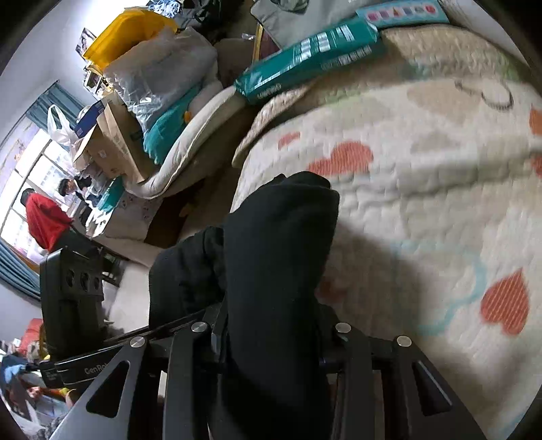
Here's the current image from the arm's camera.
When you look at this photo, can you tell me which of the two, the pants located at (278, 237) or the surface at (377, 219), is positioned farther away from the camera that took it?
The surface at (377, 219).
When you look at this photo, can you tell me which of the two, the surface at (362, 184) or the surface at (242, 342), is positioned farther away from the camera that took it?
The surface at (362, 184).
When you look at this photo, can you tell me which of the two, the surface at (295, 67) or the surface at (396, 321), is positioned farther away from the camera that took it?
The surface at (295, 67).
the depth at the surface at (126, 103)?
~462 millimetres.
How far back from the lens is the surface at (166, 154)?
~526 millimetres.
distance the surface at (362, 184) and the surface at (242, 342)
~193 millimetres.
